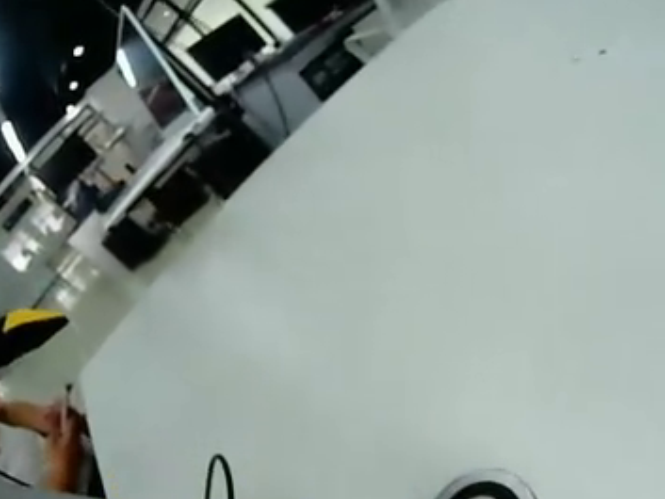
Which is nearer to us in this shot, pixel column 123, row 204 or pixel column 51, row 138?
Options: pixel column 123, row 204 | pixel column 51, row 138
pixel column 123, row 204
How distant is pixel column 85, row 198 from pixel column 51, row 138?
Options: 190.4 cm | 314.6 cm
190.4 cm
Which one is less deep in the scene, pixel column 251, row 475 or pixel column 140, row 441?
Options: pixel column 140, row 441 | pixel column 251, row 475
pixel column 251, row 475
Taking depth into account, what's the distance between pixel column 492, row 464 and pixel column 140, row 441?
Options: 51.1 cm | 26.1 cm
26.1 cm
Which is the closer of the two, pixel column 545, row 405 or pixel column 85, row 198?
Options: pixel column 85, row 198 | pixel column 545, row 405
pixel column 545, row 405
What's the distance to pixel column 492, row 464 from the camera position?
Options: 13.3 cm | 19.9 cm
13.3 cm
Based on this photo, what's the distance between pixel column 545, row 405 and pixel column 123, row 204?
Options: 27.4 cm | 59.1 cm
59.1 cm
